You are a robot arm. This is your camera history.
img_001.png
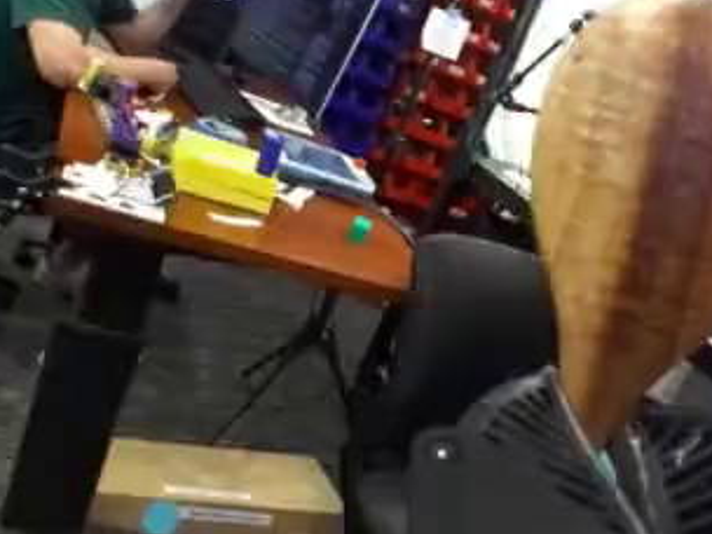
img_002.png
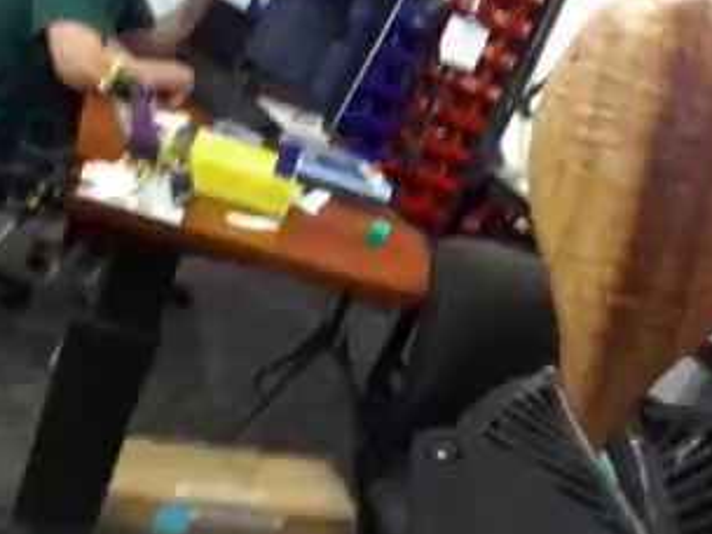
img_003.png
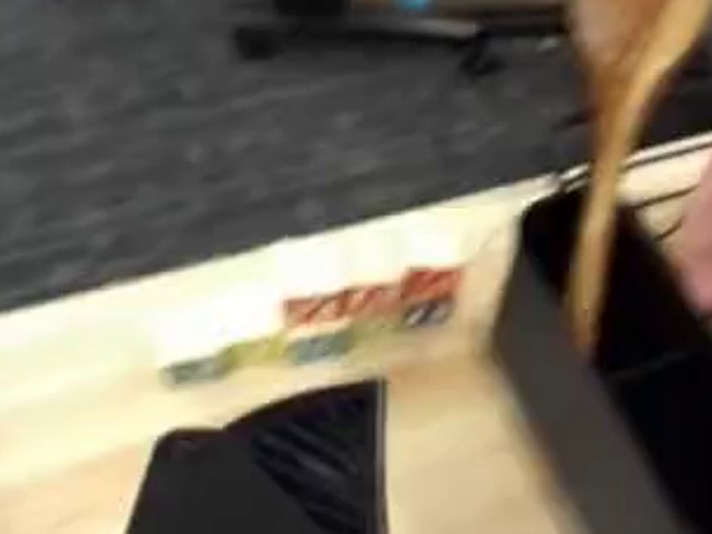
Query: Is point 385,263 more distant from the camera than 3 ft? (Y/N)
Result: N
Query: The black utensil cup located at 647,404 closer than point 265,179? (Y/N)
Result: Y
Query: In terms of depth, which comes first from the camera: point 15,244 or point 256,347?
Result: point 256,347
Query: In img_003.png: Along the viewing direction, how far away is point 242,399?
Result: 1.4 ft
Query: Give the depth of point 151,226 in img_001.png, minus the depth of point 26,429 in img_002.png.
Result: -2.1 ft
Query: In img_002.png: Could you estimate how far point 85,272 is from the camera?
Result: 9.1 ft
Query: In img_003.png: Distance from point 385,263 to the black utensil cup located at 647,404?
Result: 0.4 ft
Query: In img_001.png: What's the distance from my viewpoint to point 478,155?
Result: 8.1 ft
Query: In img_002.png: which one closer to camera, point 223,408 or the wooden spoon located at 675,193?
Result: the wooden spoon located at 675,193
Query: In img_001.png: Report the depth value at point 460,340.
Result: 4.5 ft
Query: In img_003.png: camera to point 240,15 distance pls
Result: 5.5 ft
